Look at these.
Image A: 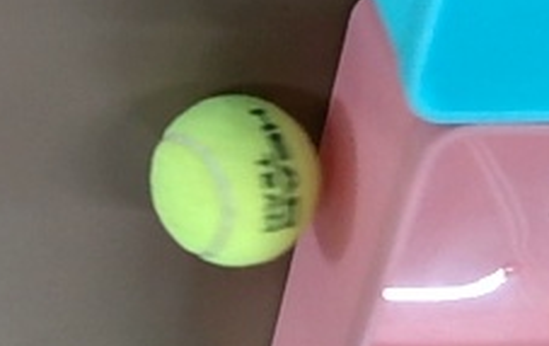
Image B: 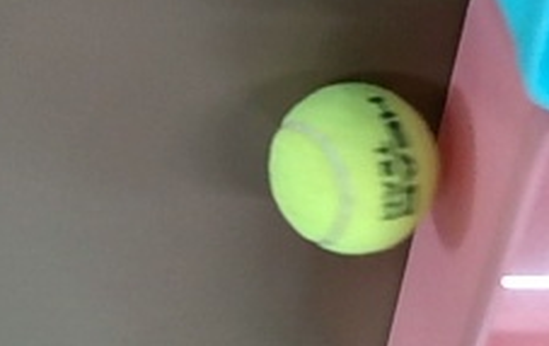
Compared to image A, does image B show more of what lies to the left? yes
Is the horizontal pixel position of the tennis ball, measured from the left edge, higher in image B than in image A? yes
